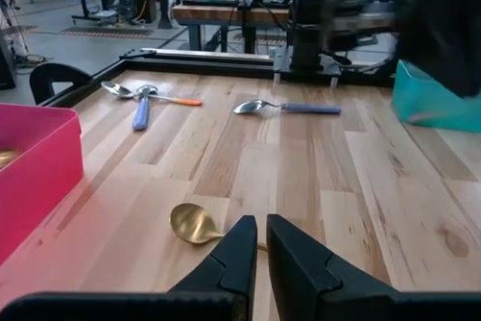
Q: In the real world, how wide is the gold spoon located at (193, 226) (millimetres)?
A: Maybe 32 millimeters.
Q: what is distance of the gold spoon located at (193, 226) to the camera
[millimetres]
A: 254 millimeters from the camera.
